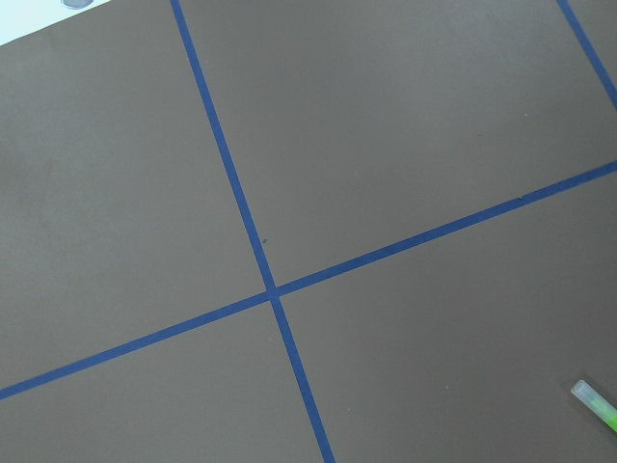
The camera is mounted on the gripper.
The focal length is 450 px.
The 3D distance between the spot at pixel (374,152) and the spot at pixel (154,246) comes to 256 millimeters.
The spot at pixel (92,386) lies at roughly 461 millimeters from the camera.
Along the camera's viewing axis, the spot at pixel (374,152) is 477 millimeters out.
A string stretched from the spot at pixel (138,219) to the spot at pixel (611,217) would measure 488 millimeters.
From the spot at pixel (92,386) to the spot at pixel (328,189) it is 319 millimeters.
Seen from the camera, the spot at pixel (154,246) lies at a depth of 481 millimeters.
